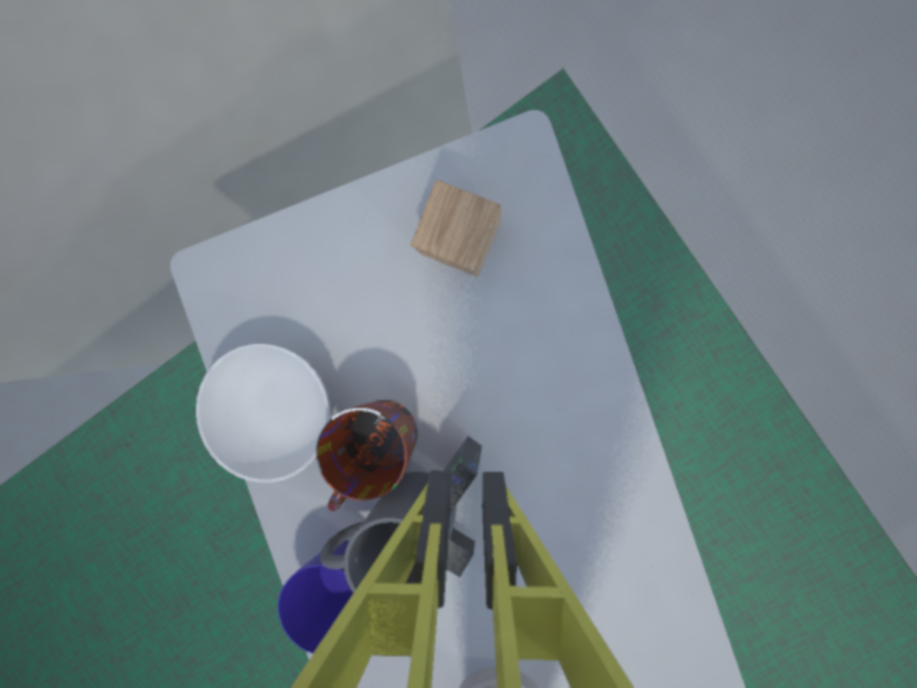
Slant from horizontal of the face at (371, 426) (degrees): 0
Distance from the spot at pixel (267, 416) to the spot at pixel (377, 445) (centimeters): 11.7
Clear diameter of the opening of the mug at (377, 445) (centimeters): 7.4
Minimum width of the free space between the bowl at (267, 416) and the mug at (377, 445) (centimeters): 0.7
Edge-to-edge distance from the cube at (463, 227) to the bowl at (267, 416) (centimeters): 14.2
